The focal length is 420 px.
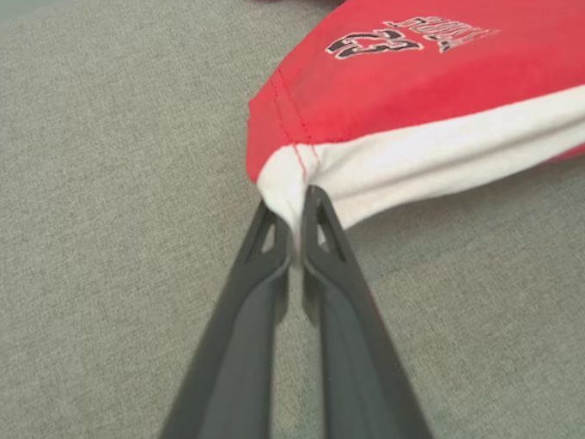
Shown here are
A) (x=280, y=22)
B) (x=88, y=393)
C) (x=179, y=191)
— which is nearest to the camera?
(x=88, y=393)

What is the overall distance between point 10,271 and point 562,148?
27.3cm

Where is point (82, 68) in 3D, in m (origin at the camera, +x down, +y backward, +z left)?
(-0.104, -0.275, 0.145)

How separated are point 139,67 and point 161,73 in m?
0.017

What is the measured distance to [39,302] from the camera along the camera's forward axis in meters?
0.225

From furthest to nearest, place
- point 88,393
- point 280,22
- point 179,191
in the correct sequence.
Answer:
point 280,22
point 179,191
point 88,393

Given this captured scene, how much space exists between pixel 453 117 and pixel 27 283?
0.228 meters

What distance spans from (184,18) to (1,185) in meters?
0.165

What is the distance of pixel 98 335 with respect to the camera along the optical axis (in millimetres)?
219

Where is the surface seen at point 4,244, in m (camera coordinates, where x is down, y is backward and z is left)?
(0.015, -0.236, 0.165)

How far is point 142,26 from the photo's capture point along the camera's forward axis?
288 millimetres

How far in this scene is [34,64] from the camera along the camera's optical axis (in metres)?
0.280

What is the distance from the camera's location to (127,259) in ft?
0.753

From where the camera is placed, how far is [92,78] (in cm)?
27.2

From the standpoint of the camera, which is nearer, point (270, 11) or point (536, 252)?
point (536, 252)

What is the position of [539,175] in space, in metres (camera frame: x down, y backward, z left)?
(-0.025, -0.240, -0.141)

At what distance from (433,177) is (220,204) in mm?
133

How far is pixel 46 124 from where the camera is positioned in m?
0.260

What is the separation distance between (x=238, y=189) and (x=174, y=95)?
0.080m

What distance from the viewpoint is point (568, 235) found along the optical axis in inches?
9.10

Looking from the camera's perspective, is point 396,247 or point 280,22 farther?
point 280,22

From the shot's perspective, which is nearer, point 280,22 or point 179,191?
point 179,191

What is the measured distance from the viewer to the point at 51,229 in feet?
0.776
